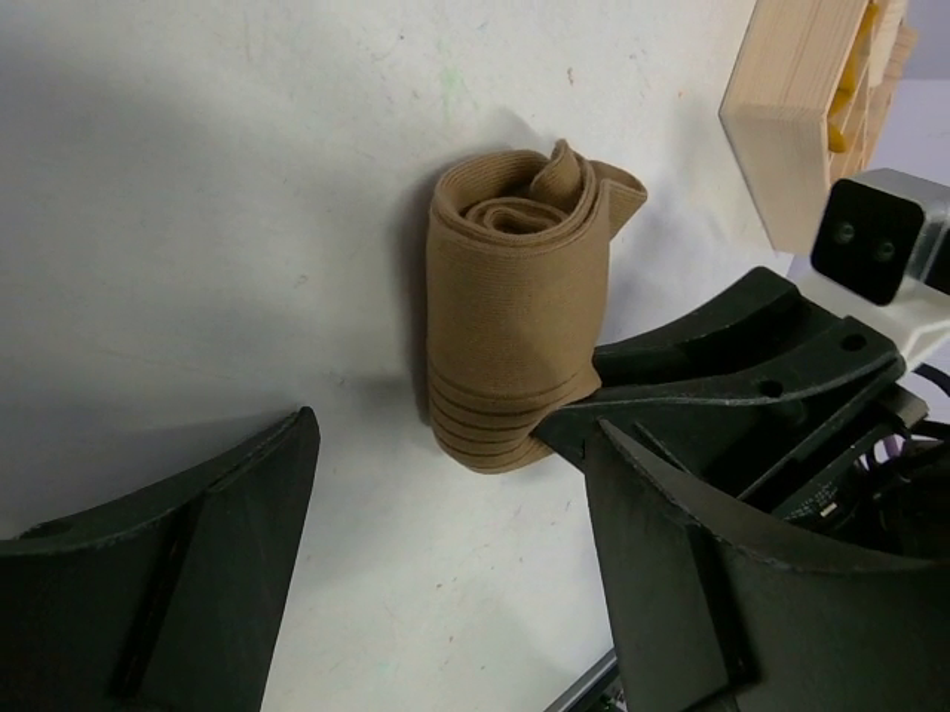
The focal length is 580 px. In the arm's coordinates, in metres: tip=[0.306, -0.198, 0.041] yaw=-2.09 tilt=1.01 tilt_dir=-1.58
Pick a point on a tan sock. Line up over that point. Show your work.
Tan sock: at (523, 221)
Going straight down, the gripper lands at: (362, 392)
Gap right in the image ≈ 0.033 m
Gap up in the image ≈ 0.048 m
Image right, in the arm's axes = (cos(yaw), sin(yaw)) = (cos(-2.09), sin(-2.09)) = (-0.496, -0.868)
Image up, in the arm's axes = (-sin(yaw), cos(yaw)) = (0.868, -0.496)
Move = gap right * image right + gap up * image up = 0.033 * (-0.496, -0.868) + 0.048 * (0.868, -0.496) = (0.025, -0.052) m
New position = tip + move = (0.306, -0.198) + (0.025, -0.052) = (0.331, -0.250) m
Distance to move = sqrt(0.025^2 + (-0.052)^2) = 0.058 m
Lined up already (within 0.02 m)? 0.058 >= 0.02, so no
